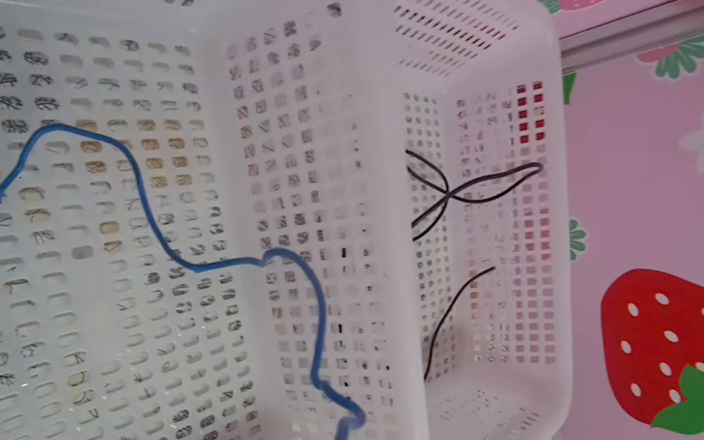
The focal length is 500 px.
Q1. Quick one: depth of the point at <580, 292>? Round it.
A1. Approx. 25 in.

Q2. Quick one: depth of the point at <392, 361>? Round it.
A2. Approx. 11 in.

Q3. Quick one: depth of the point at <604, 136>? Round it.
A3. Approx. 25 in.

Q4. Quick one: depth of the point at <560, 100>? Round it.
A4. Approx. 19 in.

